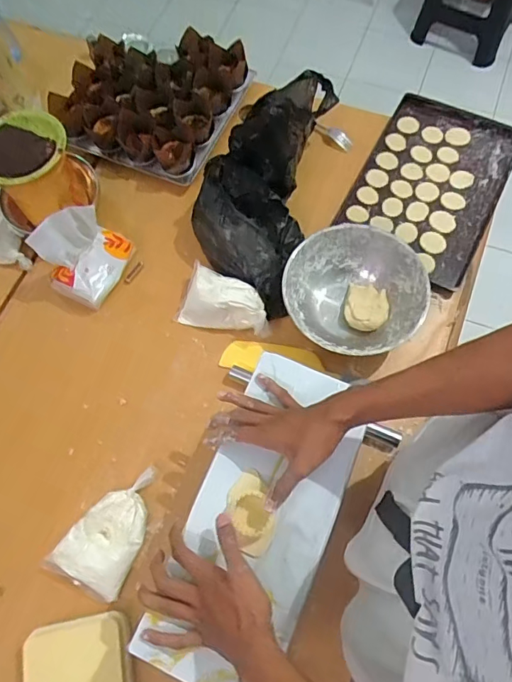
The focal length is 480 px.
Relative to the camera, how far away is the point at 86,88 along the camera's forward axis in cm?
88.4

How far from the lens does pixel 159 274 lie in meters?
0.835

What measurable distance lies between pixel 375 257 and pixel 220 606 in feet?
1.837

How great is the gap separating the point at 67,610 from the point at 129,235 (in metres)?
0.601

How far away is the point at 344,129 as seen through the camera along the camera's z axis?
91.0 cm

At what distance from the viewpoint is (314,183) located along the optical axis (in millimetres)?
978

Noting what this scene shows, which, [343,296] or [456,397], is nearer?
[456,397]

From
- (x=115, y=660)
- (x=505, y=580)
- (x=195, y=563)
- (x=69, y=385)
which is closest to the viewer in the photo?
(x=505, y=580)

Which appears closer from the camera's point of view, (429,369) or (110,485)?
(429,369)

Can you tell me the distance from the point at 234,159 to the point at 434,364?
0.487 m

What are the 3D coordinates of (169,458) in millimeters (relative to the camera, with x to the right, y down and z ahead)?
(-131, 178, 731)

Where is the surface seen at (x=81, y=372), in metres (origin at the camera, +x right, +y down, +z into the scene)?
(-0.285, 0.051, 0.786)

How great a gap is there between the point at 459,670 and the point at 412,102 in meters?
0.932

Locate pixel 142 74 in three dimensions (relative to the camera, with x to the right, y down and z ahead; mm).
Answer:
(-215, -507, 916)

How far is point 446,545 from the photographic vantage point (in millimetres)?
385

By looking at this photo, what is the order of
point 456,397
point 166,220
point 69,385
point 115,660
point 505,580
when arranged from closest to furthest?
point 505,580
point 456,397
point 115,660
point 69,385
point 166,220

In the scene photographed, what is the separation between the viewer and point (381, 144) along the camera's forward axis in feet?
2.992

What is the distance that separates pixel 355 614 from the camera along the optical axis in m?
0.498

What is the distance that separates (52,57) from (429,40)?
1581mm

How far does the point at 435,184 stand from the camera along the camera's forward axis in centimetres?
88.2

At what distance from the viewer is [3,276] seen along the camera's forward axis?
849 millimetres

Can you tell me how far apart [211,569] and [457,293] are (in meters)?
0.587

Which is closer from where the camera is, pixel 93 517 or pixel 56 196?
pixel 93 517
